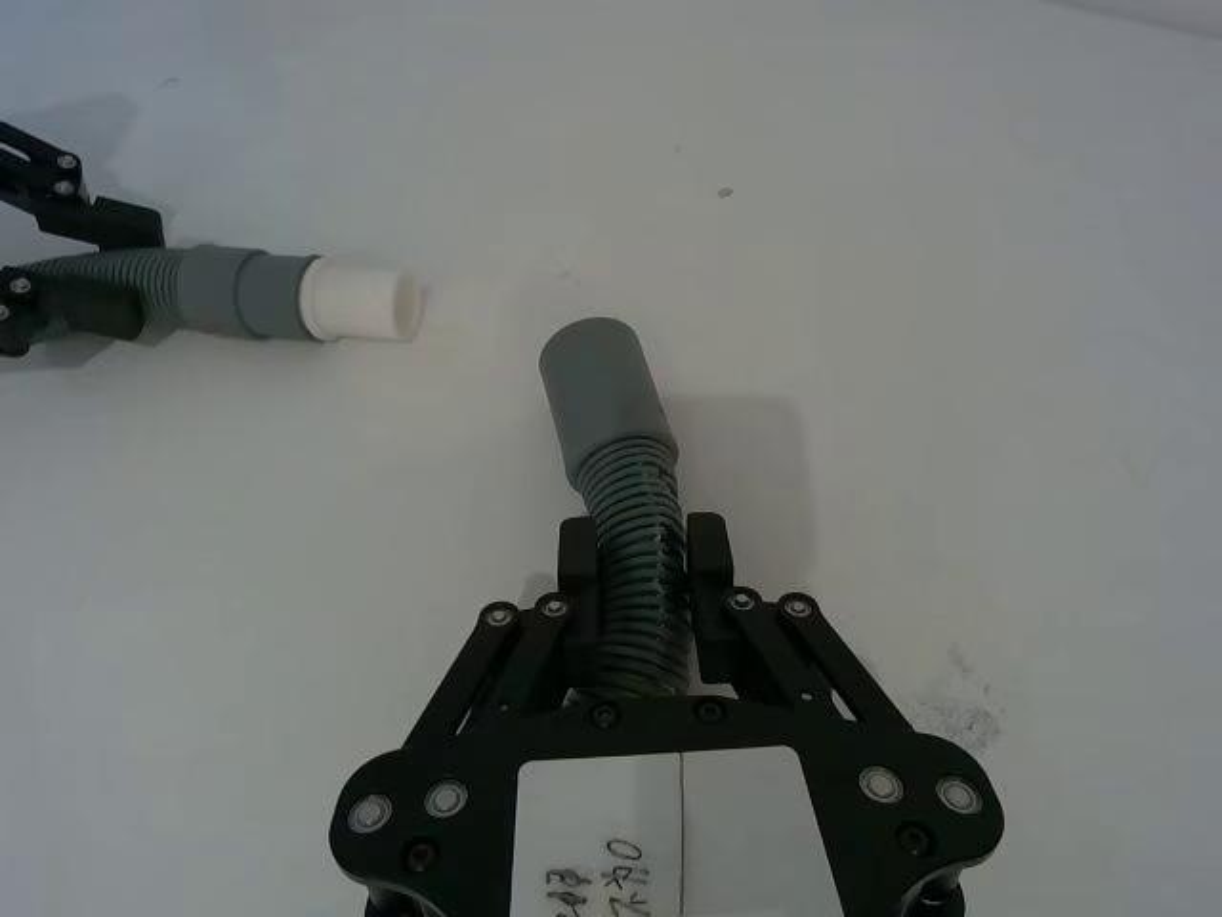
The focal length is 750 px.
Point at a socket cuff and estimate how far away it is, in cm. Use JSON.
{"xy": [594, 390], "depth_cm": 17.7}
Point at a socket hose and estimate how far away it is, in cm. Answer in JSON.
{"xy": [627, 488], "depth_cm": 16.9}
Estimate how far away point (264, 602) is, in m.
0.177
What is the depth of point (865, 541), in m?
0.167
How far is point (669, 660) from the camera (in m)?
0.154
